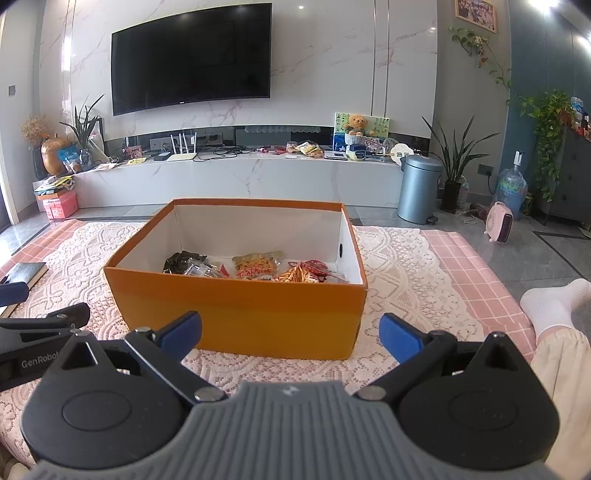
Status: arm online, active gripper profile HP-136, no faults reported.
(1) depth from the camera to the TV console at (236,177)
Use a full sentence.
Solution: The distance from the camera to the TV console at (236,177) is 1.69 m.
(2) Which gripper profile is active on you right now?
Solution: HP-136
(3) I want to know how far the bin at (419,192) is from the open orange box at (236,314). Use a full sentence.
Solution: The distance from the bin at (419,192) to the open orange box at (236,314) is 1.54 m.
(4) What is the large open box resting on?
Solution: A lacy patterned cloth
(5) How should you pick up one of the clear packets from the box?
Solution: Pinch it gently by an edge and lift straight up
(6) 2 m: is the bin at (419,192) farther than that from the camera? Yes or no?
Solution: no
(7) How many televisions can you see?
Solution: One
